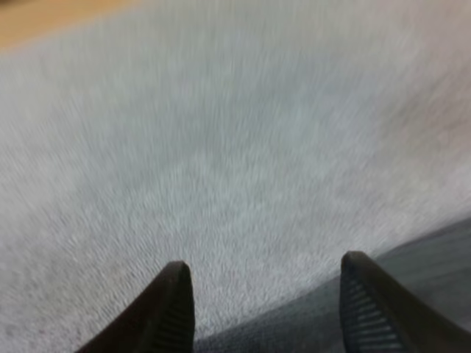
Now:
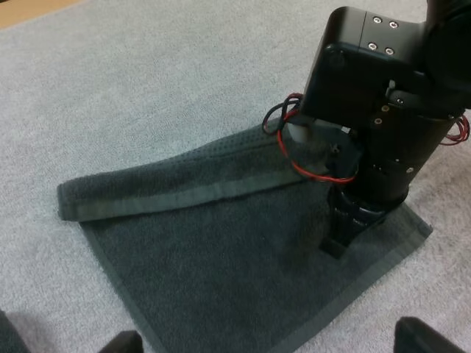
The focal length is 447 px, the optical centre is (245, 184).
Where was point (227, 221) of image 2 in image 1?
out of view
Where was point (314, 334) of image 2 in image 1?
out of view
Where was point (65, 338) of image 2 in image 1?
out of view
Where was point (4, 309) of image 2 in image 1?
out of view
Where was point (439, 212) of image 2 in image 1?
out of view
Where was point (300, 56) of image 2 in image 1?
out of view
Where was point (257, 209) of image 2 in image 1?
out of view
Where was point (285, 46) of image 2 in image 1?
out of view
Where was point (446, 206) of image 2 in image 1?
out of view
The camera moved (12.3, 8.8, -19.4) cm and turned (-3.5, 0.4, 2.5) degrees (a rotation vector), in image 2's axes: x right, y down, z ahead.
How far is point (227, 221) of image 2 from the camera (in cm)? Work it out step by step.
In image 1: out of view, so can't triangulate
Estimated depth ≈ 36.4 cm
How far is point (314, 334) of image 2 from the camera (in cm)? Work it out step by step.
In image 1: out of view, so can't triangulate
Estimated depth ≈ 32.8 cm
